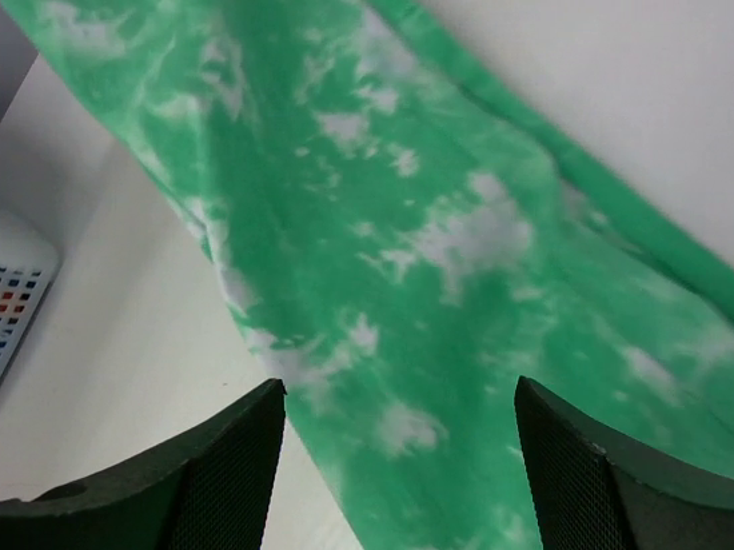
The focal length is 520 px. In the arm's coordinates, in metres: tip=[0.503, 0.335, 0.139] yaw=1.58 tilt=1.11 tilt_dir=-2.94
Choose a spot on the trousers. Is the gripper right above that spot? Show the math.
Trousers: at (447, 267)
Spot straight below the gripper: (481, 408)
Error right in the image ≈ -0.011 m
Error up in the image ≈ 0.066 m
Image right, in the arm's axes = (cos(yaw), sin(yaw)) = (cos(1.58), sin(1.58)) = (-0.009, 1.000)
Image up, in the arm's axes = (-sin(yaw), cos(yaw)) = (-1.000, -0.009)
Move = error right × image right + error up × image up = -0.011 × (-0.009, 1.000) + 0.066 × (-1.000, -0.009) = (-0.066, -0.012) m
Goal = tip + move = (0.503, 0.335) + (-0.066, -0.012) = (0.437, 0.323) m
Length of the move = √((-0.066)² + (-0.012)²) = 0.067 m
Lined up (within 0.02 m)? 0.067 ≥ 0.02, so no
